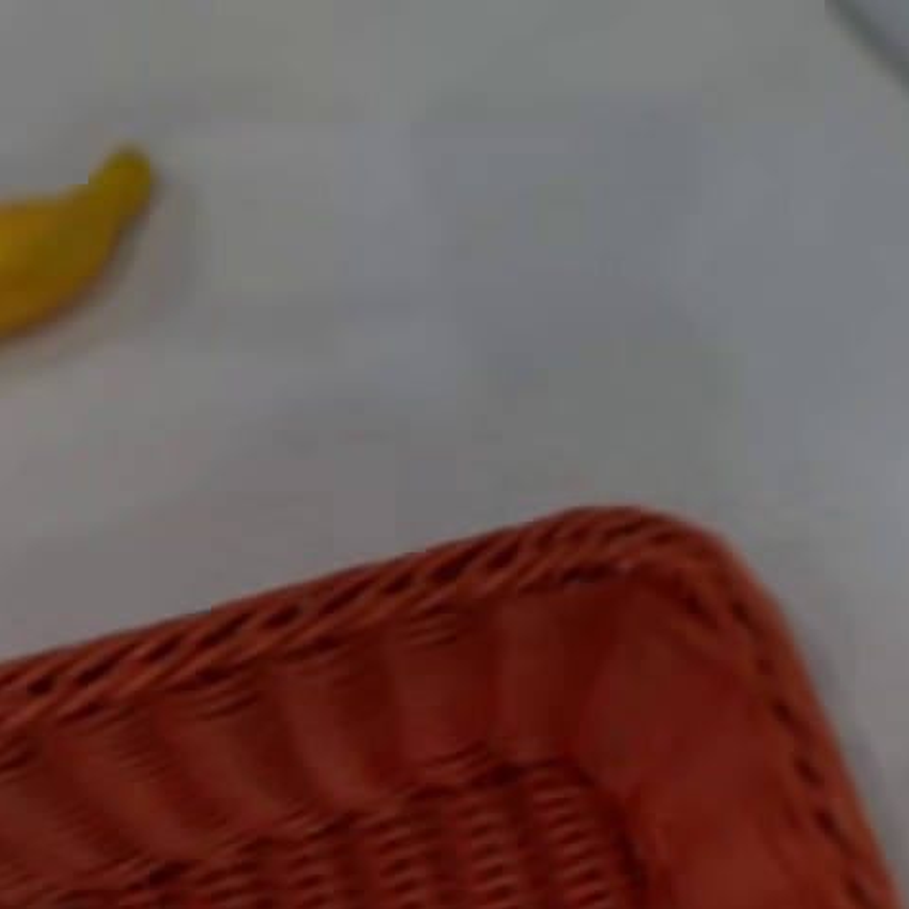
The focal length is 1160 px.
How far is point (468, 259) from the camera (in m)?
0.42
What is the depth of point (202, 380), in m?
0.39
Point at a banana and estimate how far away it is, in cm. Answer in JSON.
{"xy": [43, 250], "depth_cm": 38.7}
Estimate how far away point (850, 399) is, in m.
0.39
